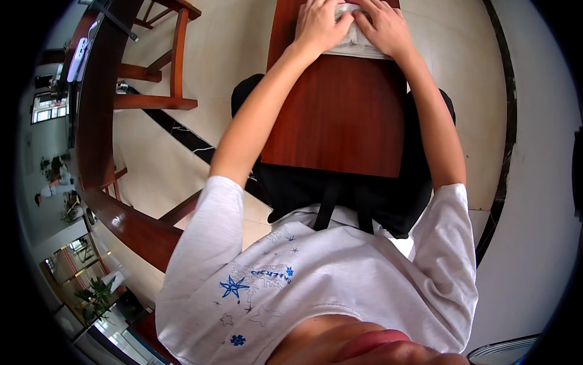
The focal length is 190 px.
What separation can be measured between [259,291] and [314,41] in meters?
0.385

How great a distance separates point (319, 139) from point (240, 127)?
0.500ft

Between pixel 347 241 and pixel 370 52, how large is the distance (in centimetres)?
38.1

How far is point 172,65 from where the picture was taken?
2.186ft

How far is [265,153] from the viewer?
1.252 ft

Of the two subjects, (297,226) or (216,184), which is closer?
(216,184)

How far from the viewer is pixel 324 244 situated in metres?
0.320

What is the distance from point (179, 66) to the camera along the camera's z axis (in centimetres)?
68.5

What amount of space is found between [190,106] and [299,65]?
84.1 centimetres

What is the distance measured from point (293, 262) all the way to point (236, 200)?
12.6 centimetres

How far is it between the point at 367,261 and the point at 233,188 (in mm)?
233

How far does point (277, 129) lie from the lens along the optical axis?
370 mm

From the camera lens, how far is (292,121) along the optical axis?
0.361m

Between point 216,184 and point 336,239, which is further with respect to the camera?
point 336,239

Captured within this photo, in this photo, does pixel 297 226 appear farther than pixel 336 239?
Yes

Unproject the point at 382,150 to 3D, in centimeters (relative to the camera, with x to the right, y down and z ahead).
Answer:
(15.3, -4.7, 33.5)

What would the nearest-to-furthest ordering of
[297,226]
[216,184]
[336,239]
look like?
[216,184], [336,239], [297,226]

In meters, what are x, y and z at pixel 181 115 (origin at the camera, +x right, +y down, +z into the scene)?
(-0.711, -0.348, 0.897)

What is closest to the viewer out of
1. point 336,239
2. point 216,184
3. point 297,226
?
point 216,184

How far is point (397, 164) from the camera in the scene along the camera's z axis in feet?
1.103

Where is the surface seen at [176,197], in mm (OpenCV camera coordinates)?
(-849, 154, 1049)

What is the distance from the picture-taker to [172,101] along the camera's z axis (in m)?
0.714

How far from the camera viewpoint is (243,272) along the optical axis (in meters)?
0.223
